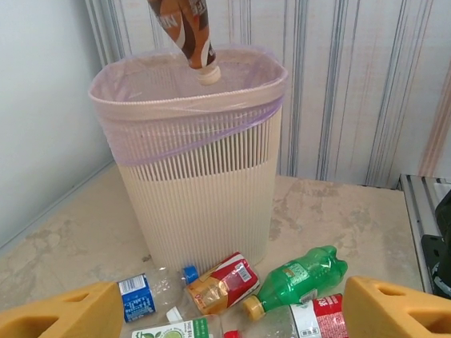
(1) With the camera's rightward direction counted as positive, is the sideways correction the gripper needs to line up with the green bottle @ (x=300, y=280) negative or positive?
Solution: Positive
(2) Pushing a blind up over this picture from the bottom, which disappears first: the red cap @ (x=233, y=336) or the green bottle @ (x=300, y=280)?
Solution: The red cap
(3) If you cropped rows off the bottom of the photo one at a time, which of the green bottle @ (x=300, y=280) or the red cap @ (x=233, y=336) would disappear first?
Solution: The red cap
